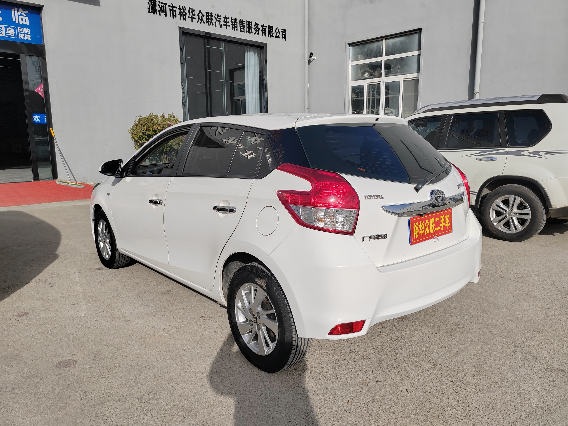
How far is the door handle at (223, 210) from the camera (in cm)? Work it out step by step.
Opposite edges: (213, 209), (236, 209)
Actual size: about 13.3 cm
Apparent size = 236 - 213 = 23 px
Focal length: about 440 px
Depth = focal length * actual size / apparent size = 440 * 13.3 / 23 = 254.4 cm
